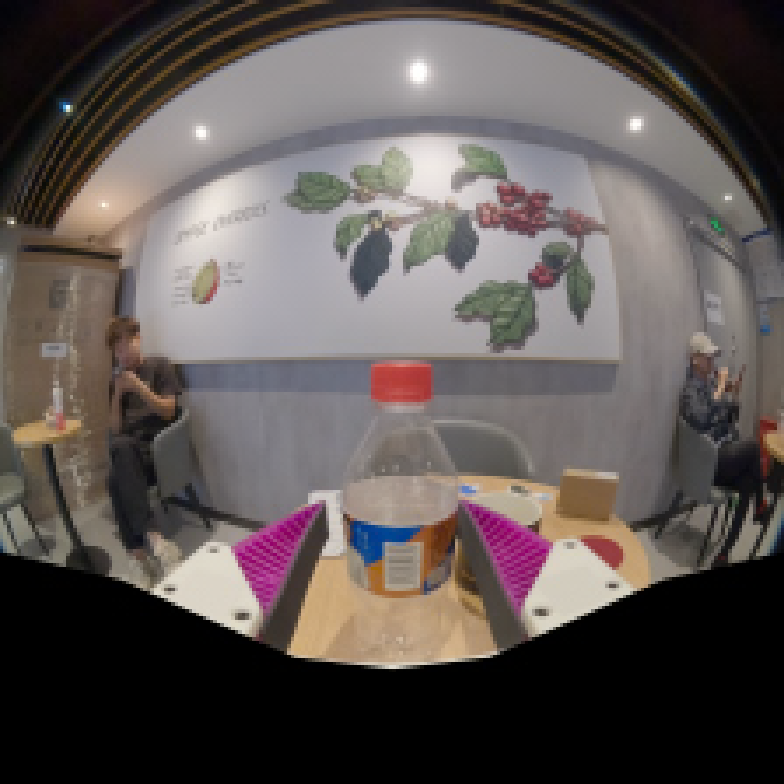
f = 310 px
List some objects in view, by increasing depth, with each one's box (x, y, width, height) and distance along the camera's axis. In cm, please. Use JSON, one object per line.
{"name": "round wooden table", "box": [287, 476, 364, 186], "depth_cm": 24.1}
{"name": "white bowl", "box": [472, 494, 70, 34], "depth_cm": 29.9}
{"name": "red round coaster", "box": [581, 536, 42, 34], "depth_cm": 30.4}
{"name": "brown cardboard box", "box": [556, 469, 64, 53], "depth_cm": 40.0}
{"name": "gray chair", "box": [434, 420, 102, 60], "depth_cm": 120.8}
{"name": "gray chair", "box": [150, 410, 64, 118], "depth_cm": 123.1}
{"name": "coffee cherry wall picture", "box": [284, 144, 325, 206], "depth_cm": 126.5}
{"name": "coffee cherry wall picture", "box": [192, 259, 28, 45], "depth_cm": 143.7}

